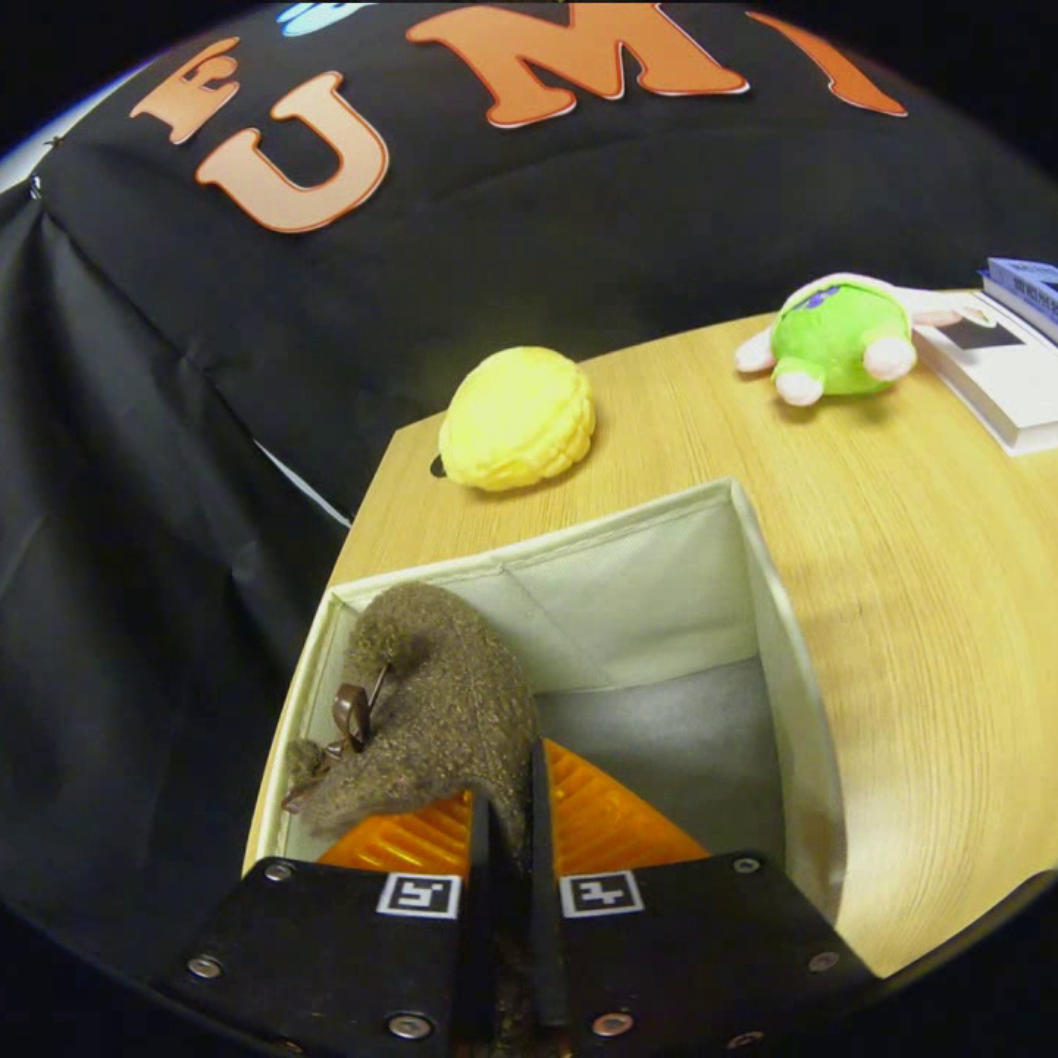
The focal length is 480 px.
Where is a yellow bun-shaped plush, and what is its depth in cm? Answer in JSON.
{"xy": [516, 428], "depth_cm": 40.8}
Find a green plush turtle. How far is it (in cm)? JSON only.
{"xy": [835, 347], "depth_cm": 28.2}
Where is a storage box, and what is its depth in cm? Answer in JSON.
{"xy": [639, 612], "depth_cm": 20.4}
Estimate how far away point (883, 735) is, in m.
0.19
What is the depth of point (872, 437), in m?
0.31
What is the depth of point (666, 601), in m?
0.20
